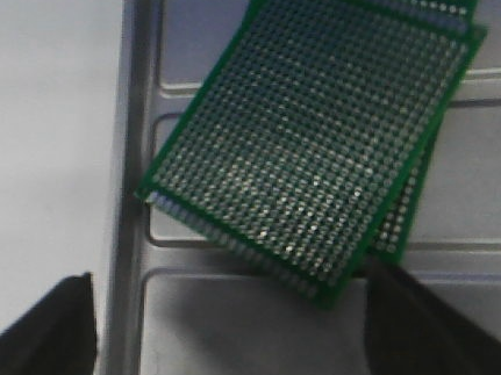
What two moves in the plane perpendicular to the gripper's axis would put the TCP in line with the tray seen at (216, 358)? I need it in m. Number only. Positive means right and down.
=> (-0.004, 0.029)
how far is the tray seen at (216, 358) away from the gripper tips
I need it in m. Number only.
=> 0.036
